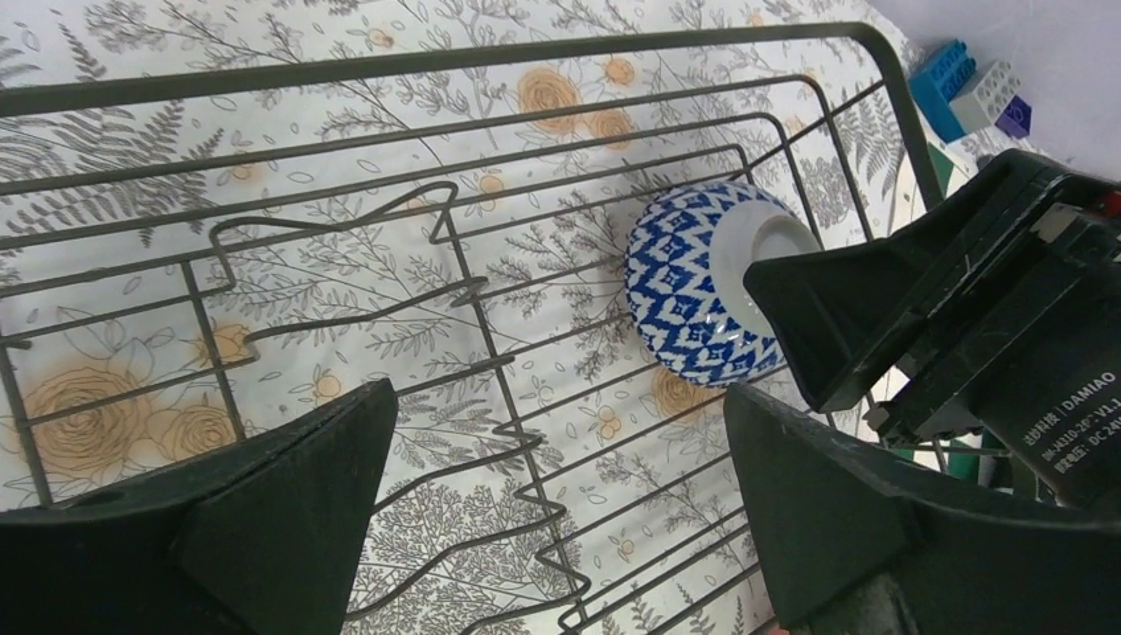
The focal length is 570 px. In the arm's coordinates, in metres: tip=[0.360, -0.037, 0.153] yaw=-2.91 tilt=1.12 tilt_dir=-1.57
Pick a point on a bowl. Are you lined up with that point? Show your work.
Bowl: pixel (714, 225)
Where the gripper would land if it went straight down: (437, 413)
Error right in the picture ≈ 0.111 m
Error up in the picture ≈ 0.088 m
Picture right, in the arm's axes = (cos(yaw), sin(yaw)) = (cos(-2.91), sin(-2.91)) = (-0.973, -0.230)
Picture up, in the arm's axes = (-sin(yaw), cos(yaw)) = (0.230, -0.973)
Move = error right * picture right + error up * picture up = 0.111 * (-0.973, -0.230) + 0.088 * (0.230, -0.973) = (-0.088, -0.111) m
Target = tip + move = (0.360, -0.037) + (-0.088, -0.111) = (0.272, -0.148) m
Length of the move = sqrt((-0.088)^2 + (-0.111)^2) = 0.142 m
Lined up (within 0.02 m)? 0.142 >= 0.02, so no
